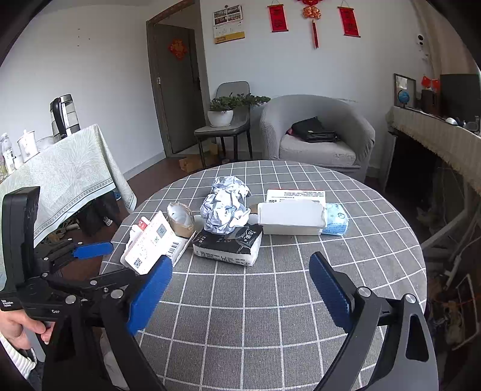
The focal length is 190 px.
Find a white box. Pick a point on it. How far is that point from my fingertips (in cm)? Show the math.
Where the fingertips would meet: pixel (241, 253), depth ~ 12.9 cm
White box: pixel (288, 212), depth ~ 18.7 cm
Forward = object depth - fingertip depth = 18.7 - 12.9 = 5.8 cm
Right of the fingertips ~ 4.9 cm
Down from the fingertips ~ -2.6 cm
Total distance = sqrt(forward**2 + right**2 + down**2) = sqrt(5.8**2 + 4.9**2 + (-2.6)**2) = 8.0 cm
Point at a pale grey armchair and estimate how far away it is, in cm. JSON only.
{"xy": [348, 156], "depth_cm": 93.4}
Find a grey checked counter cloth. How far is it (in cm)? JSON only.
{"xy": [226, 326], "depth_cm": 14.0}
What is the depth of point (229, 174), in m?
0.403
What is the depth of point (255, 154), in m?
1.821
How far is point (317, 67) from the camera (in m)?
1.130
